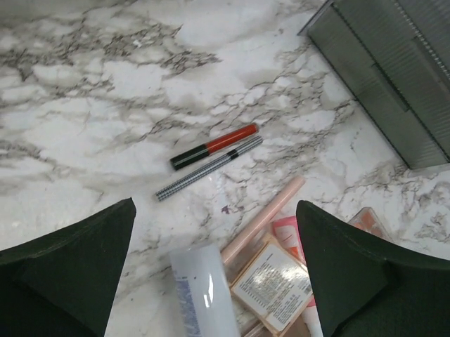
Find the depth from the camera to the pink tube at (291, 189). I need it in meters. 0.305
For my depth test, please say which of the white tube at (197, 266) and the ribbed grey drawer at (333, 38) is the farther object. ribbed grey drawer
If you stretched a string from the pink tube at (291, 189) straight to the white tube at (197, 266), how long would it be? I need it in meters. 0.137
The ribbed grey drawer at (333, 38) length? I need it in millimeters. 241
